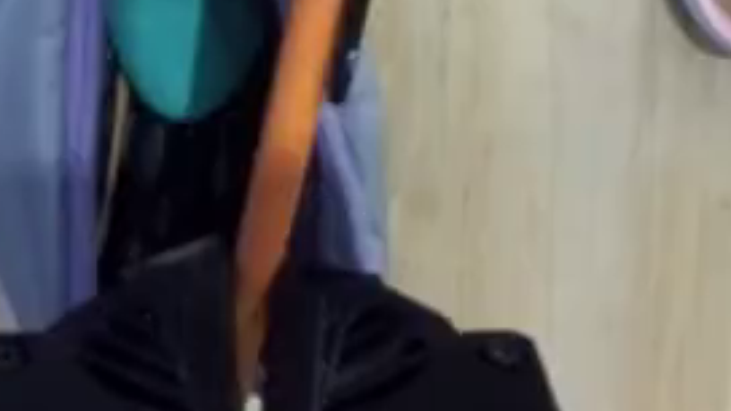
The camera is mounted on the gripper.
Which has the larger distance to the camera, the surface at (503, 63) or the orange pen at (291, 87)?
The surface at (503, 63)
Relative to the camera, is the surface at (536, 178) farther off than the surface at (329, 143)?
Yes
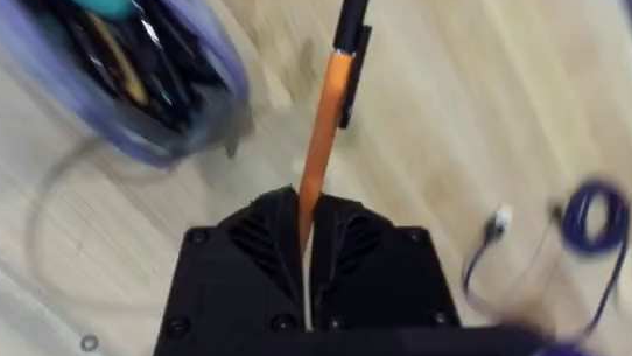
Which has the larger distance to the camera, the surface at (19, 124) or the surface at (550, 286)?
The surface at (550, 286)
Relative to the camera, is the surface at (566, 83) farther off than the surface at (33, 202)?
Yes
